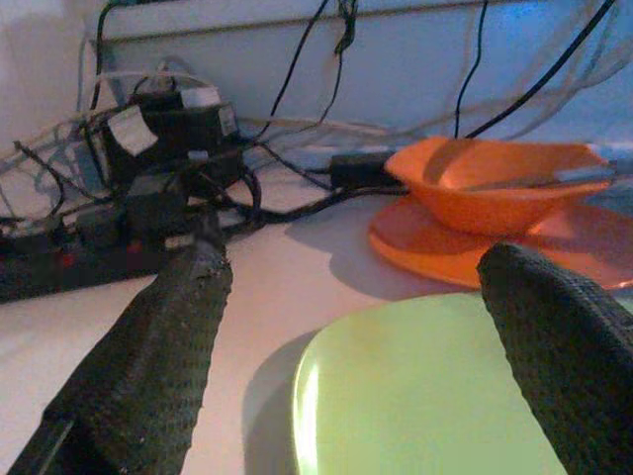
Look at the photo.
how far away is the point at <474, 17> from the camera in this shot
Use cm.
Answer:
It's roughly 44.2 centimeters from the lens.
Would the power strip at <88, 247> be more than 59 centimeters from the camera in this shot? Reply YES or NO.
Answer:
NO
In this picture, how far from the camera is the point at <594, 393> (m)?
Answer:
Approximately 0.062 meters.
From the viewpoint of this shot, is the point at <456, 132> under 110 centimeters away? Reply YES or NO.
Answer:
YES
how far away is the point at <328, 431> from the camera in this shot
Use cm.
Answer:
Maybe 19.6 centimeters.
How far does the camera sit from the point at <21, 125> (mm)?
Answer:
About 487 millimeters.
